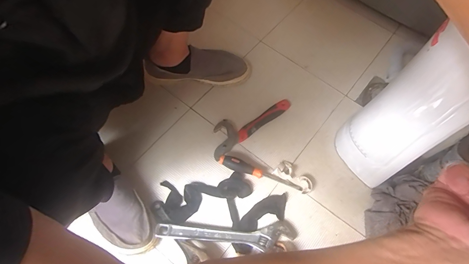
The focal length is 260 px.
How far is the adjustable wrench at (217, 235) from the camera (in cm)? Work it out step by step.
Edges: (157, 236), (296, 233)
True size parallel to the image plane ≈ 30.1 cm
Apparent size = sqrt((296 - 157)^2 + (236 - 233)^2) = 139 px
Distance from the camera = focal length * true size / apparent size = 260 * 30.1 / 139 = 56.3 cm
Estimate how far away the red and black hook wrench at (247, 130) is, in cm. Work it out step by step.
Edges: (214, 156), (289, 101)
True size parallel to the image plane ≈ 24.1 cm
Apparent size = sqrt((289 - 214)^2 + (156 - 101)^2) = 93 px
Distance from the camera = focal length * true size / apparent size = 260 * 24.1 / 93 = 67.4 cm
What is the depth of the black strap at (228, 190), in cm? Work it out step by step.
Edges: (152, 212), (288, 196)
True size parallel to the image plane ≈ 30.8 cm
Apparent size = sqrt((288 - 152)^2 + (212 - 196)^2) = 137 px
Distance from the camera = focal length * true size / apparent size = 260 * 30.8 / 137 = 58.5 cm
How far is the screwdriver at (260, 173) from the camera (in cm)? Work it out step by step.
Edges: (220, 155), (300, 190)
True size parallel to the image plane ≈ 20.5 cm
Apparent size = sqrt((300 - 220)^2 + (190 - 155)^2) = 87 px
Distance from the camera = focal length * true size / apparent size = 260 * 20.5 / 87 = 61.3 cm
